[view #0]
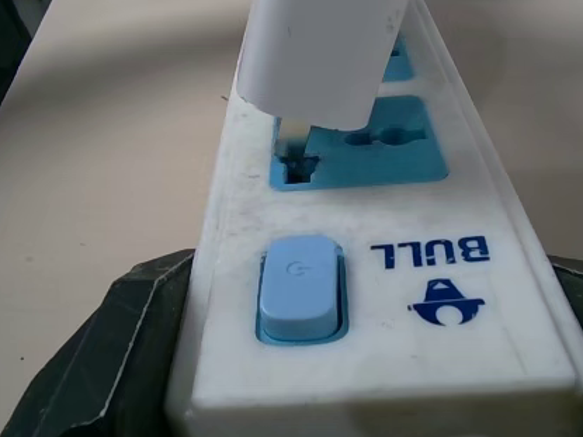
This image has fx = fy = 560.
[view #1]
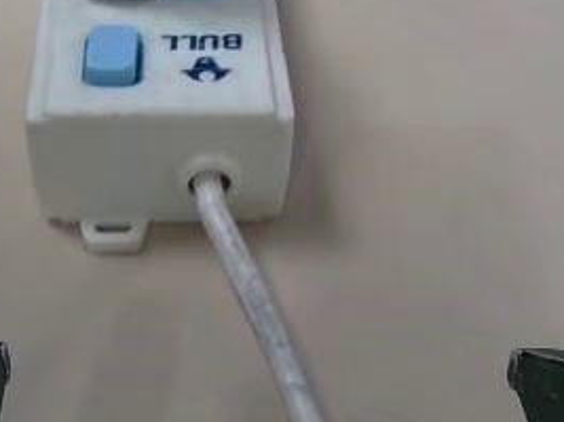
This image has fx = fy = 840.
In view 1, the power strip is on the left.
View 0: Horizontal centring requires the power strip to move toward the left.
